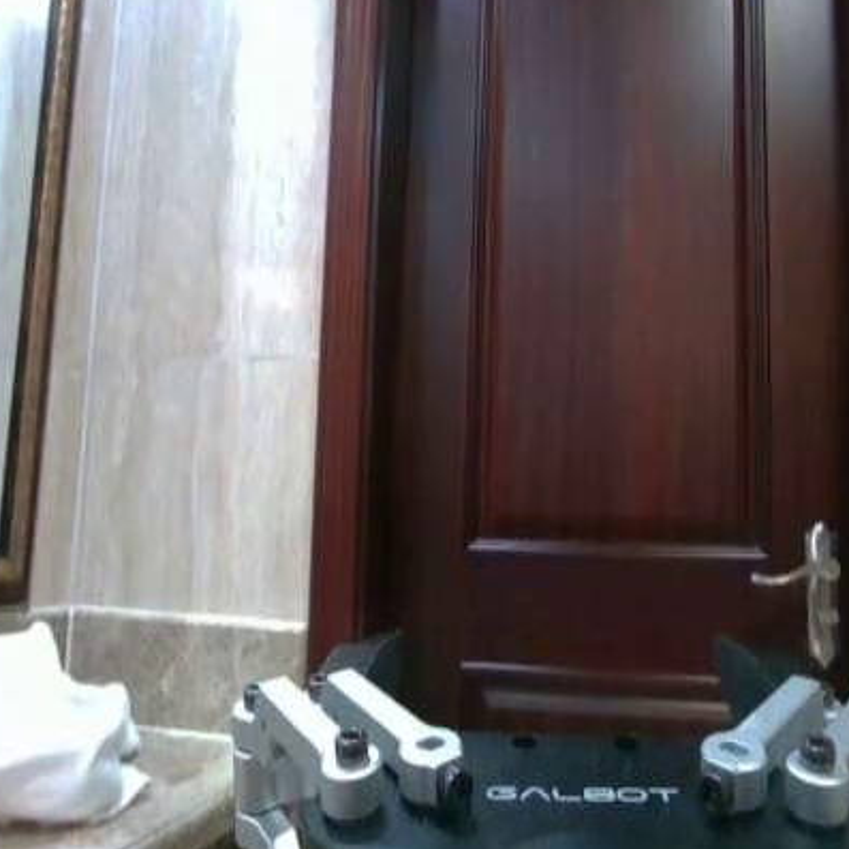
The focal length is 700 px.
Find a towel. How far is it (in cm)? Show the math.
Pixel: (26, 738)
Endpoints: (29, 627), (29, 822)
Size in the image = 822 - 627 = 195 px
Physical size ≈ 17.9 cm
Depth = focal length × physical size / size in the image = 700 × 17.9 / 195 = 64.3 cm
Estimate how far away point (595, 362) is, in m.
1.014
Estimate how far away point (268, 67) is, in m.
1.035
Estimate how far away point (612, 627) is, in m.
0.966
